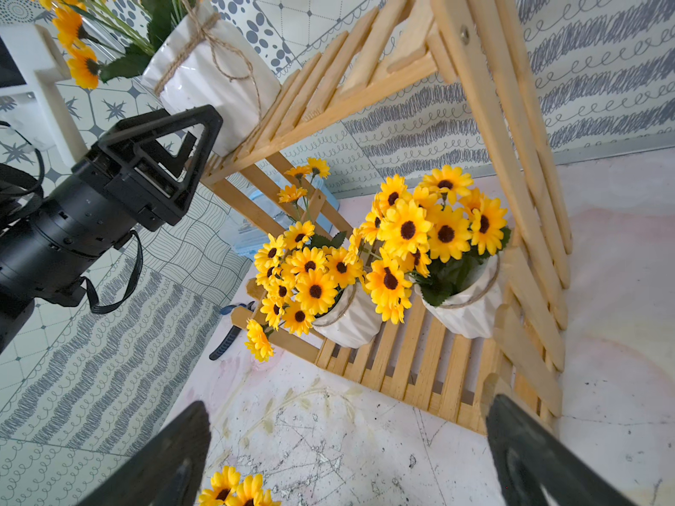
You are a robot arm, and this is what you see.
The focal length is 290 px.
Input: Give the straight-line distance between the white ribbed sunflower pot near (x=349, y=324) and the tool tip.
Output: roughly 0.257 m
